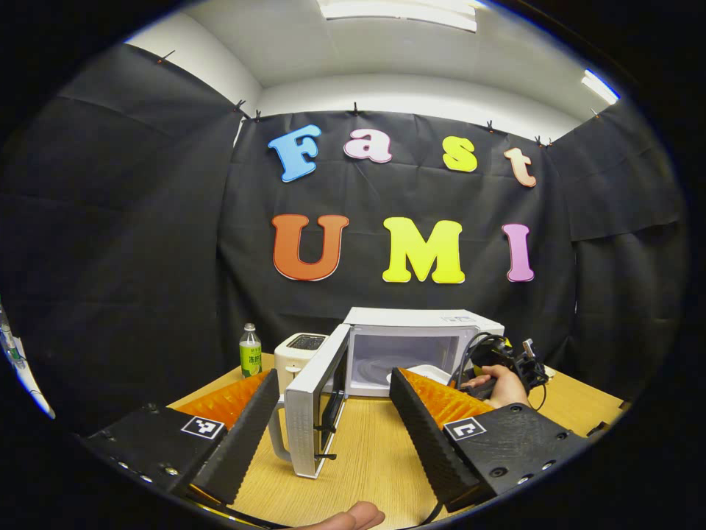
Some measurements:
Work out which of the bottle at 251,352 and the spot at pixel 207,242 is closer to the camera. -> The bottle at 251,352
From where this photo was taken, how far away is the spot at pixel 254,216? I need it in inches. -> 35.3 inches
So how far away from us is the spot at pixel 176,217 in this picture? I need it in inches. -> 25.9 inches
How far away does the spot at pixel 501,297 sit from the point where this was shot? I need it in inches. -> 32.5 inches
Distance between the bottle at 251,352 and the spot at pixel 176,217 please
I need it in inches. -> 23.7 inches
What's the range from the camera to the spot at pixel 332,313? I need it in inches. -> 34.4 inches
